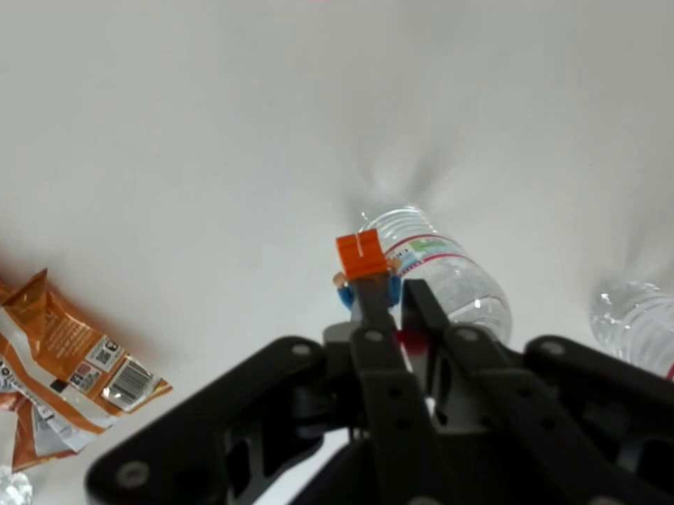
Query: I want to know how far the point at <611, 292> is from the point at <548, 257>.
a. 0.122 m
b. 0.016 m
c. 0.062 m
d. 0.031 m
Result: c. 0.062 m
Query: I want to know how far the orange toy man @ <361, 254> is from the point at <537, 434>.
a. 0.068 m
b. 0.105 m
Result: b. 0.105 m
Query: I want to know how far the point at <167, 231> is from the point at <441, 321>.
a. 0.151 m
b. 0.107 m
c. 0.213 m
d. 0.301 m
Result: d. 0.301 m
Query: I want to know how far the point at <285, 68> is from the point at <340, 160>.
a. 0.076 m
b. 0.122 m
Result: a. 0.076 m
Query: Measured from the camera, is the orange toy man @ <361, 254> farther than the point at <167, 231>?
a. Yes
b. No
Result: b. No
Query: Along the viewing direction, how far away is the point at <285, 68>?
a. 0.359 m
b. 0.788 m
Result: a. 0.359 m
